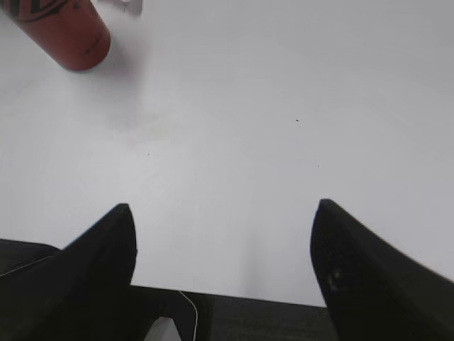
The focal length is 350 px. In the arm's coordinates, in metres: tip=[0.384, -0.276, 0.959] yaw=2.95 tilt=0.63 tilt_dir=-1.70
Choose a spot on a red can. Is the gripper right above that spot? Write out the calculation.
Red can: pixel (67, 28)
Spot straight below the gripper: (231, 230)
Gap right in the image ≈ -0.118 m
Gap up in the image ≈ 0.146 m
Image right, in the arm's axes = (cos(yaw), sin(yaw)) = (cos(2.95), sin(2.95)) = (-0.982, 0.190)
Image up, in the arm's axes = (-sin(yaw), cos(yaw)) = (-0.190, -0.982)
Move = gap right × image right + gap up × image up = -0.118 × (-0.982, 0.190) + 0.146 × (-0.190, -0.982) = (0.088, -0.166) m
New position = tip + move = (0.384, -0.276) + (0.088, -0.166) = (0.472, -0.442) m
Length of the move = √(0.088² + (-0.166)²) = 0.188 m
Lined up (within 0.02 m)? 0.188 ≥ 0.02, so no
